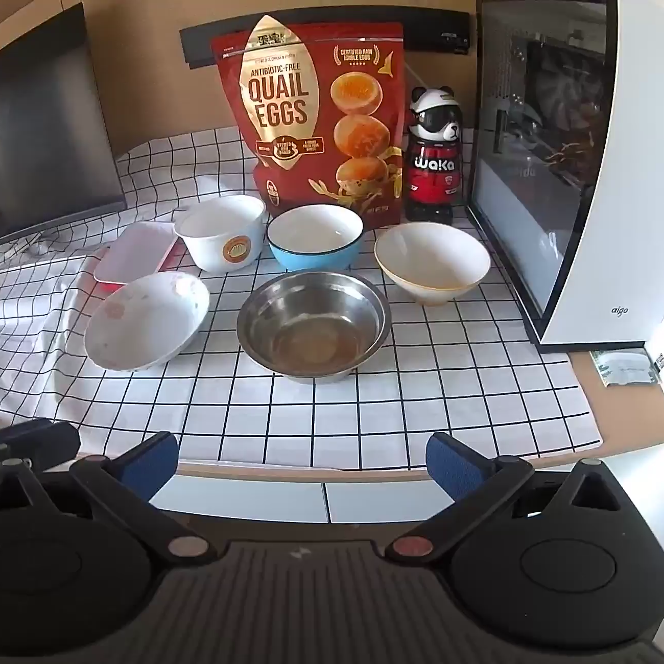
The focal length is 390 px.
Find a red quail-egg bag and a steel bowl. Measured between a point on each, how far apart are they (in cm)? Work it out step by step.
Red quail-egg bag: pixel (317, 117), depth ≈ 49.3 cm
Steel bowl: pixel (314, 327), depth ≈ 47.8 cm
Gap across the image ≈ 31.5 cm
Depth gap = 49.3 - 47.8 = 1.5 cm
Total distance = √(gap across the image² + depth gap²) = √(31.5² + 1.5²) = 31.5 cm
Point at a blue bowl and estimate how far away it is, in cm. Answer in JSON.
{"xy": [314, 236], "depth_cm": 56.3}
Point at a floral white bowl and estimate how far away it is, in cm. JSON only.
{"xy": [145, 319], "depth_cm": 53.3}
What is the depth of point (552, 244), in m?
0.350
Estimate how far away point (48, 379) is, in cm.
46.9
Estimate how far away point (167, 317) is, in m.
0.528
